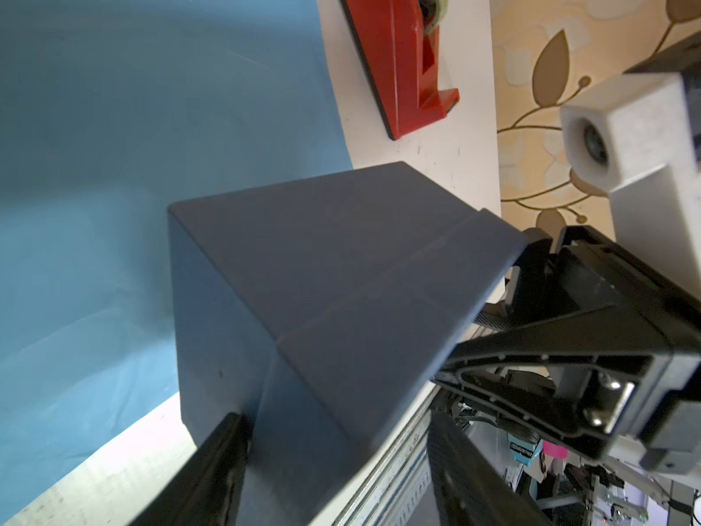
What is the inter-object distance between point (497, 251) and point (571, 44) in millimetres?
605

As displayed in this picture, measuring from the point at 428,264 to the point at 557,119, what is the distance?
63.3 centimetres

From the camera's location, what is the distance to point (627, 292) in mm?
132

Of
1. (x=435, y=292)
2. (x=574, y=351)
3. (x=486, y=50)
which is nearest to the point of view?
(x=435, y=292)

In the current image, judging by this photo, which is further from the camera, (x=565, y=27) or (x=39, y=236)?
(x=565, y=27)

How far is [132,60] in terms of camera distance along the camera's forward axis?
167mm

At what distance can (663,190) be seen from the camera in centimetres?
12.4

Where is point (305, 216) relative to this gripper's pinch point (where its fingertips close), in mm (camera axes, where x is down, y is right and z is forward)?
(-67, -14, 17)

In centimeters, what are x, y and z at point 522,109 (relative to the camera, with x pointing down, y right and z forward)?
(-28.4, 33.8, 59.4)

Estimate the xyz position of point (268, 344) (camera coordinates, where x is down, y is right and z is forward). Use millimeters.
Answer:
(18, -20, 70)

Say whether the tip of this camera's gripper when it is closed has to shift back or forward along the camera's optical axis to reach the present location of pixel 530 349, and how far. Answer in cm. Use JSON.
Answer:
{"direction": "forward", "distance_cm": 3.4}

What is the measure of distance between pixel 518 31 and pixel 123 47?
2.150ft

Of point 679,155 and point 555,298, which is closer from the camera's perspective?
point 679,155

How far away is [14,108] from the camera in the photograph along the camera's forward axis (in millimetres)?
136

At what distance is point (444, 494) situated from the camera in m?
0.086

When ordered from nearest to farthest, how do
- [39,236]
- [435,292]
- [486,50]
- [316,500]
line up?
[316,500] < [435,292] < [39,236] < [486,50]

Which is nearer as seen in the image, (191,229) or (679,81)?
(191,229)

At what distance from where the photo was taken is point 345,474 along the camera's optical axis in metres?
0.062

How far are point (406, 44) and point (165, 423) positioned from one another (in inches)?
13.82

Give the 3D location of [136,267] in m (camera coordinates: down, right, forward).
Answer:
(0.003, -0.134, 0.177)

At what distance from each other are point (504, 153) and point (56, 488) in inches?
30.06

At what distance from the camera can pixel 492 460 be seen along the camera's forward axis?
616 mm

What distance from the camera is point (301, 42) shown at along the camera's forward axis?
0.250 m

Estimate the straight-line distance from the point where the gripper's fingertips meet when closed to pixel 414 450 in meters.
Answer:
0.408

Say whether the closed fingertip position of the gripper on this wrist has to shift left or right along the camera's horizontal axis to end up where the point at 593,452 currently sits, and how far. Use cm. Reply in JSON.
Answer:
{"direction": "right", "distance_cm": 11.0}

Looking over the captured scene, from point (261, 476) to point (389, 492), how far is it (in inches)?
15.38

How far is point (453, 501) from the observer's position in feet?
0.268
